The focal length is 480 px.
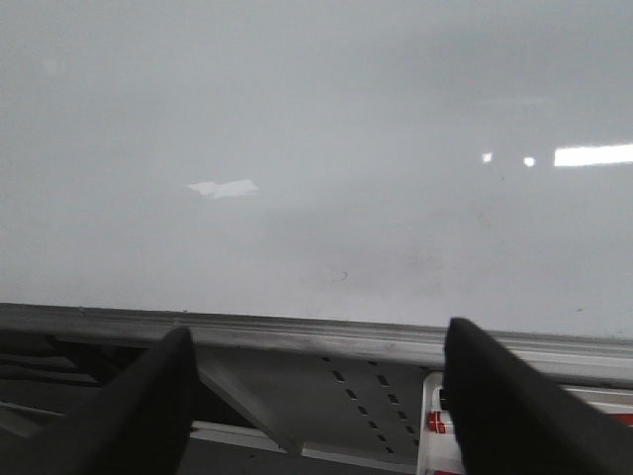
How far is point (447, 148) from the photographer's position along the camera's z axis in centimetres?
21.5

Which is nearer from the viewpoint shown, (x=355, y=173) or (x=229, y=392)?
(x=355, y=173)

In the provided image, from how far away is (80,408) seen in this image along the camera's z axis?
0.260 feet

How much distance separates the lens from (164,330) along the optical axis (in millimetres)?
297

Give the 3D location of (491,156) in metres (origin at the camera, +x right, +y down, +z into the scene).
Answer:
(0.073, -0.030, 0.209)

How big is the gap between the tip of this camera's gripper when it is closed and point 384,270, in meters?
0.126

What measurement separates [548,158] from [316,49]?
114 millimetres

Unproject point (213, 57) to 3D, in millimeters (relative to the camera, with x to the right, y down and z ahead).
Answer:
(-55, -87, 250)

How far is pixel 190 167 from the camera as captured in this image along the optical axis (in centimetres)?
26.9

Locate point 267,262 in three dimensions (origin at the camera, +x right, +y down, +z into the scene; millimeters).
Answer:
(-29, 19, 264)

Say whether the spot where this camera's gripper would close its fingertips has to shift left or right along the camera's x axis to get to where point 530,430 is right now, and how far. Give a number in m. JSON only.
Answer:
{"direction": "right", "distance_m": 0.031}

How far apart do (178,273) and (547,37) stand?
223 millimetres

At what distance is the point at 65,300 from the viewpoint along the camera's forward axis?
328 millimetres

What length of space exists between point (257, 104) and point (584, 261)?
0.547 feet

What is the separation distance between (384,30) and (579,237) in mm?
121

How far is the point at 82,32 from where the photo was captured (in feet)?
0.907

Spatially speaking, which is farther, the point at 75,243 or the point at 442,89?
the point at 75,243

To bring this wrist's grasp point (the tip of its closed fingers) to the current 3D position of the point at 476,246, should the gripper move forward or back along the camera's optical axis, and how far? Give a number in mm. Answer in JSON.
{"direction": "forward", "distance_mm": 102}

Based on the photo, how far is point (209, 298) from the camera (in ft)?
0.932

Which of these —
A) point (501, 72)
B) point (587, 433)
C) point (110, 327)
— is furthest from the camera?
point (110, 327)

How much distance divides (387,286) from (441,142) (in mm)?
74

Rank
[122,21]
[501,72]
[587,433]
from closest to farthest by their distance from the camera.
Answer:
1. [587,433]
2. [501,72]
3. [122,21]

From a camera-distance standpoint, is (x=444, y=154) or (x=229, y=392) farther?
(x=229, y=392)

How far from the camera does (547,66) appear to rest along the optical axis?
0.195 metres

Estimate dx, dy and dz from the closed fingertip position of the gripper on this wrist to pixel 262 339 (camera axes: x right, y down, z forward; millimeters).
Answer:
(-33, 31, 155)

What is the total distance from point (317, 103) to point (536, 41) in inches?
3.80

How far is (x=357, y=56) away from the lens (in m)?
0.222
